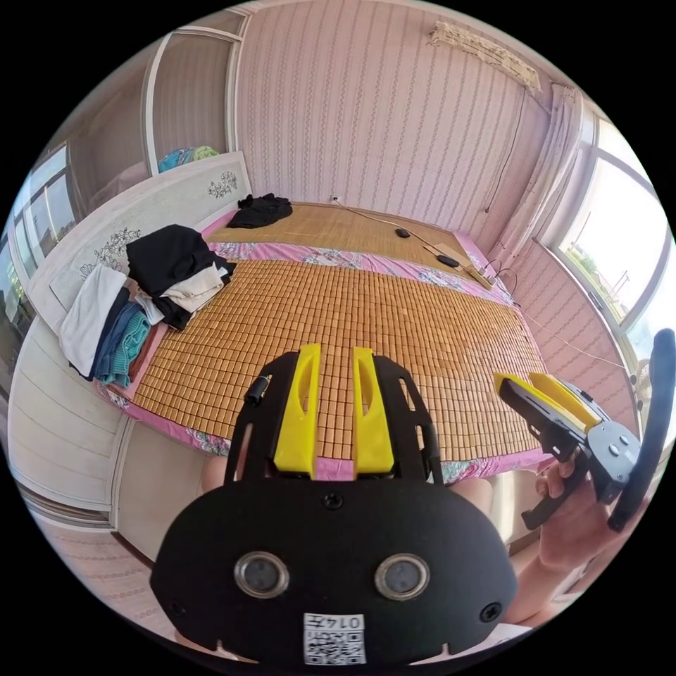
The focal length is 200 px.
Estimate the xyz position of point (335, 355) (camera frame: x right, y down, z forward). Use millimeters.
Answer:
(-21, 43, 697)

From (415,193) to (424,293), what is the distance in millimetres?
1355

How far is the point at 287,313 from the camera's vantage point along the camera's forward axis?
0.795m

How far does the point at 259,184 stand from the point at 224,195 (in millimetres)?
490

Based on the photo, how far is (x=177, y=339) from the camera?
0.657 meters

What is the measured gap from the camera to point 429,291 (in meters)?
0.985

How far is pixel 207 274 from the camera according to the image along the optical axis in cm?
61.8

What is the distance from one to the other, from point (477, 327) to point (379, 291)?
21.06 inches

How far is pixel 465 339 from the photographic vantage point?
0.809 metres

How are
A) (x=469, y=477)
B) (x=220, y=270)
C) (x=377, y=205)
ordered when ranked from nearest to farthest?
1. (x=469, y=477)
2. (x=220, y=270)
3. (x=377, y=205)

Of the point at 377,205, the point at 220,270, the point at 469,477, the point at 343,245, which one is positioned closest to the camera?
the point at 469,477

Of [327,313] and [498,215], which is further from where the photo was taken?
[498,215]

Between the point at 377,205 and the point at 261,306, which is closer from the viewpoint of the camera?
the point at 261,306

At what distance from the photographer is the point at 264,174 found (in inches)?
59.13

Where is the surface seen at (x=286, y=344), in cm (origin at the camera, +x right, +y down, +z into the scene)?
(-20.0, 0.4, 70.4)

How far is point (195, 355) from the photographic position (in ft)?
2.066

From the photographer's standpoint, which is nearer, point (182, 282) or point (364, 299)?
point (182, 282)

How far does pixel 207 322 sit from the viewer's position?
0.726 metres

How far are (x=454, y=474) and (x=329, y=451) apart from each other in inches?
16.45

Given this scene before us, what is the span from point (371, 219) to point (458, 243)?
0.824 metres

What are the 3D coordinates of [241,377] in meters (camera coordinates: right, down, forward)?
(-0.333, 0.114, 0.610)

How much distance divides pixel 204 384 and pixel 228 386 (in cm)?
9.3

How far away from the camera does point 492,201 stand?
1351 millimetres
